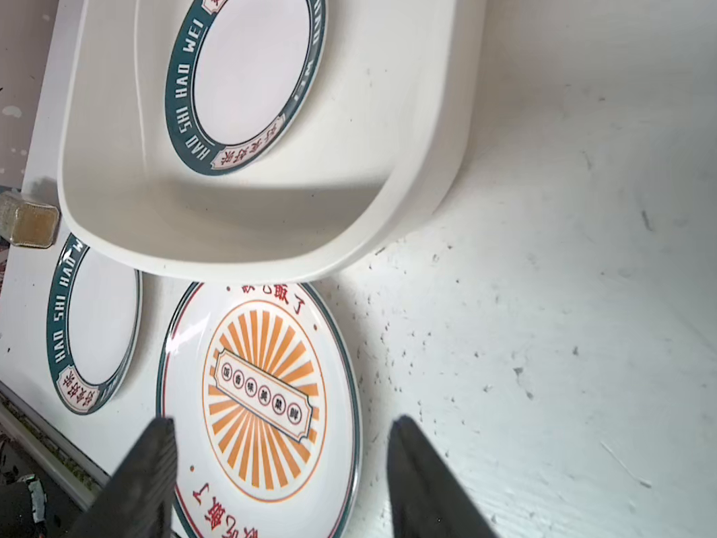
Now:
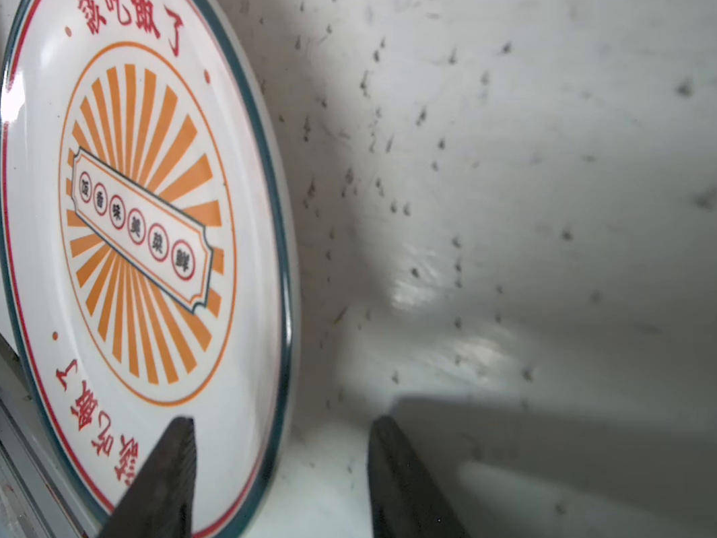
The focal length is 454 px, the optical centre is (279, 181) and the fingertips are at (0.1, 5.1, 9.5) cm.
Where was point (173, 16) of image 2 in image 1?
[298, 298]
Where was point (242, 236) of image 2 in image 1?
[334, 403]
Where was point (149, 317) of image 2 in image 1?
[269, 448]
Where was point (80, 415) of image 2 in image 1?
[212, 520]
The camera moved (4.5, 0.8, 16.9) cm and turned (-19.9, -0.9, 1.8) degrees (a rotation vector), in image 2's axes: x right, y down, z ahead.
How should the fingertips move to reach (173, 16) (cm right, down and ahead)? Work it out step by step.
Match in image 1: (298, 298)
Lens distortion: small
Corrected for the turn = (298, 298) rotated by (19.9, 0.9, -1.8) degrees = (306, 137)
Disparity in x = 306 - 173 = 133 px
Pixels from centre = 306 - 279 = 27 px
Depth = (focal length × move right - pixels from centre × move ahead) / disparity = (454 × 4.5 - 27 × 16.9) / 133 = (2043 - 456.3) / 133 = 1586.7 / 133 = 11.9 cm
Right of the camera ≈ -2.8 cm
Down from the camera ≈ -4.0 cm
Offset = (right, down, depth) - fingertips = (-2.8, -4.0, 11.9) - (0.1, 5.1, 9.5) = (-2.9, -9.1, 2.4) cm
Between the fingers? no
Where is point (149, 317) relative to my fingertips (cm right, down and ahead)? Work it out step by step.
Match in image 1: (269, 448)
Lens distortion: small
Corrected for the turn = (269, 448) rotated by (19.9, 0.9, -1.8) degrees = (282, 266)
Disparity in x = 282 - 149 = 133 px
Pixels from centre = 282 - 279 = 3 px
Depth = (focal length × move right - pixels from centre × move ahead) / disparity = (454 × 4.5 - 3 × 16.9) / 133 = (2043 - 50.7) / 133 = 1992.3 / 133 = 15.0 cm
Right of the camera ≈ -4.3 cm
Down from the camera ≈ 4.2 cm
Offset = (right, down, depth) - fingertips = (-4.3, 4.2, 15.0) - (0.1, 5.1, 9.5) = (-4.4, -0.9, 5.5) cm
Between the fingers? no
